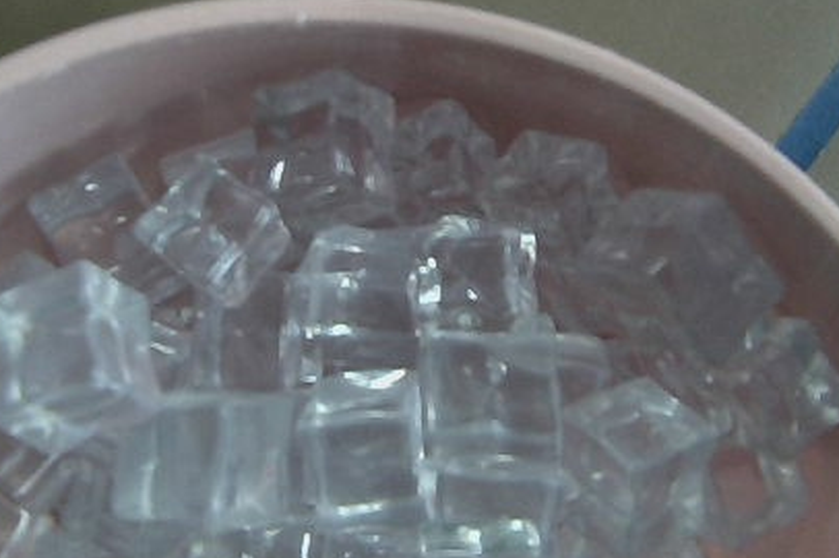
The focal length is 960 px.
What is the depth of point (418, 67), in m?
0.163
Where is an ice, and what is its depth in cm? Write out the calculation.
Location: (71, 377)
Edge pixels: (33, 281), (98, 429)
Size in the image = sqrt((98 - 33)**2 + (429 - 281)**2) = 162 px
Actual size ~ 2.7 cm
Distance from the camera = focal length * actual size / size in the image = 960 * 2.7 / 162 = 16.0 cm
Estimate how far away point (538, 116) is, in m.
0.173
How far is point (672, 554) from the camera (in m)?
0.179
